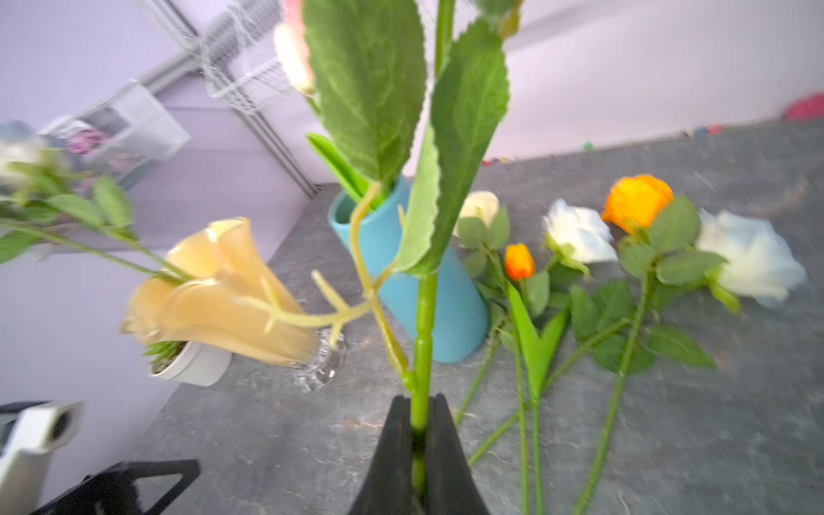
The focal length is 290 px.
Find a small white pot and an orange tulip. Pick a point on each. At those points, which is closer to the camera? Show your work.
Small white pot: pixel (198, 365), depth: about 49.0 cm
Orange tulip: pixel (519, 263), depth: about 34.0 cm
Depths: 34.0 < 49.0
Closer to the camera: orange tulip
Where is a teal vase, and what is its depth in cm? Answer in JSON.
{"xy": [461, 317], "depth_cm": 30.8}
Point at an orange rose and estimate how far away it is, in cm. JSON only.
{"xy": [639, 197], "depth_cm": 31.7}
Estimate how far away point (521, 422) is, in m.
0.261
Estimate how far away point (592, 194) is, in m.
0.406
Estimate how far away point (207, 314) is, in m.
0.274
